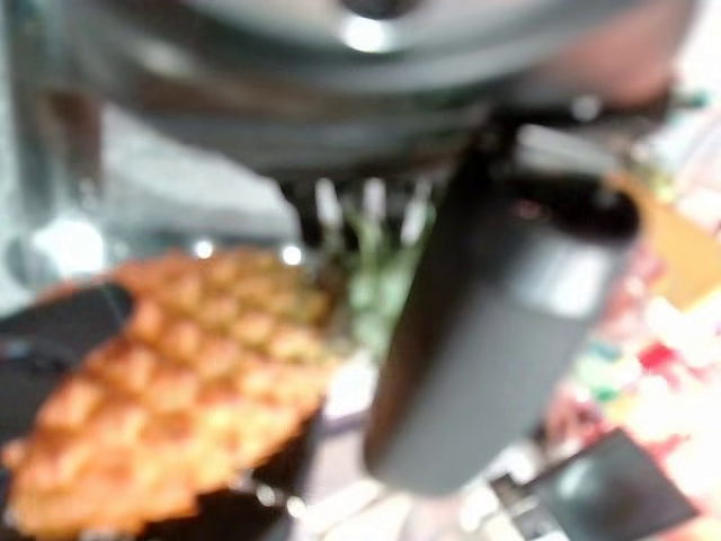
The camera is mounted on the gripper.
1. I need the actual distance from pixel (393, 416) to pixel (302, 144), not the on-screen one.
61 mm
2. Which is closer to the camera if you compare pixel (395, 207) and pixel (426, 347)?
pixel (426, 347)
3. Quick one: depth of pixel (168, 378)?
106 mm
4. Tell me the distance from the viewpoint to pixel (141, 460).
100 mm
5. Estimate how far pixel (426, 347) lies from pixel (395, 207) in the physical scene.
69 mm
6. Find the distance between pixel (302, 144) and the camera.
64 mm
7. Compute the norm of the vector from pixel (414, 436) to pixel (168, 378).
79 mm
